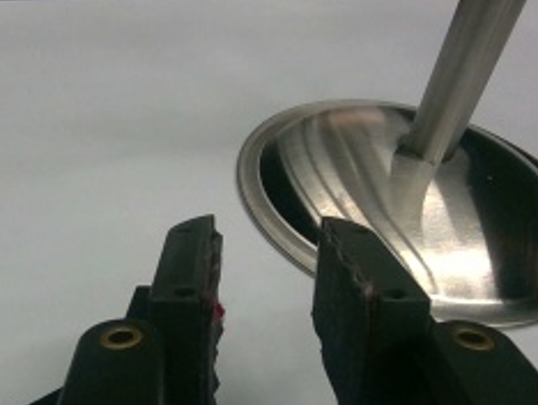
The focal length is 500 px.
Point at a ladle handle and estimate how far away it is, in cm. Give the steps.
Position in the image: (456, 77)
Edge pixels: (443, 46), (491, 68)
Span in pixels = sqrt((491 - 443)^2 + (68 - 46)^2) = 53 px
True span: about 1.8 cm
Depth = focal length * true span / span in pixels = 500 * 1.8 / 53 = 17.0 cm
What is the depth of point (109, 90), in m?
0.25
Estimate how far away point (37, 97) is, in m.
0.24
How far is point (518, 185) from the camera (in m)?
0.20
